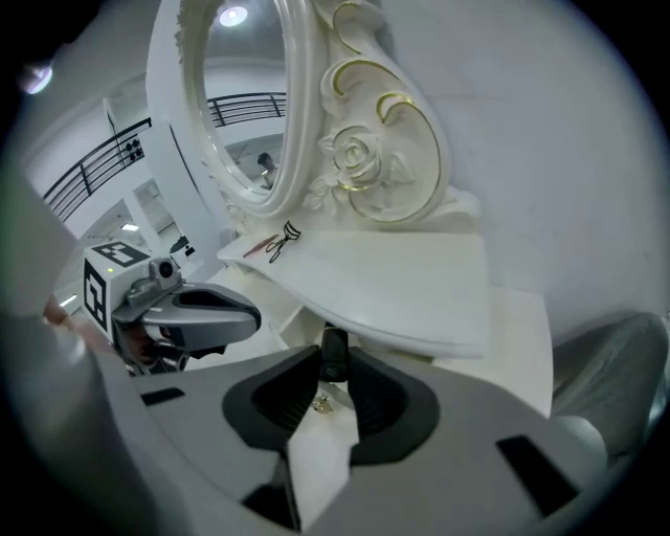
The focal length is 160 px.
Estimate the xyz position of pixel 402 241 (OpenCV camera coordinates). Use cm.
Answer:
(7.6, -3.1, 17.3)

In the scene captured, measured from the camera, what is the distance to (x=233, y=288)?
43.4 cm

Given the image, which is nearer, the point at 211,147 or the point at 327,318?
the point at 327,318

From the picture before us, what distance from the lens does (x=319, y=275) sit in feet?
0.57

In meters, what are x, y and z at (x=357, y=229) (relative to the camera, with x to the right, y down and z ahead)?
(0.031, -0.057, 0.228)

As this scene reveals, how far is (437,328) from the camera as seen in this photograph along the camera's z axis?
8.5cm

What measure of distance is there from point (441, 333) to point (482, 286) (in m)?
0.05

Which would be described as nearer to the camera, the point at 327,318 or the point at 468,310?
the point at 468,310

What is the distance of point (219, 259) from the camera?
1.555ft

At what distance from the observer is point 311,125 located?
0.486 ft

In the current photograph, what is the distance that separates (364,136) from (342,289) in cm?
15.1

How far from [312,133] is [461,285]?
0.23 m

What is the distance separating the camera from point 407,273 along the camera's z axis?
13.2 centimetres

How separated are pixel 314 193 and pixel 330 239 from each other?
0.08 m

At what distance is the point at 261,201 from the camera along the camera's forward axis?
1.058ft

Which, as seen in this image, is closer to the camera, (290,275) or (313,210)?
(290,275)

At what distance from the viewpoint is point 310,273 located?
18.4 cm

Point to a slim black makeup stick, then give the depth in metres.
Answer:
[333,351], 0.105 metres
